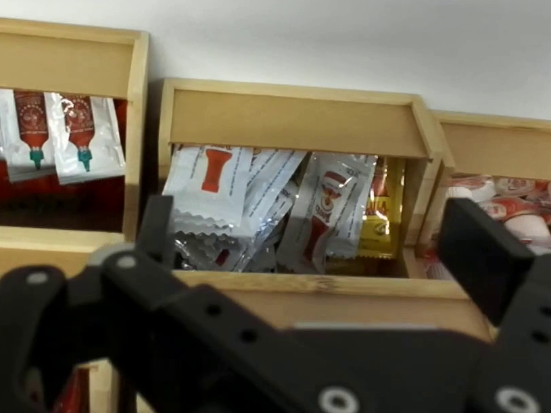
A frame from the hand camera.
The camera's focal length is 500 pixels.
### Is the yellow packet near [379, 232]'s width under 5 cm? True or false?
True

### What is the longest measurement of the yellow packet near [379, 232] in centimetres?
About 6.5 cm

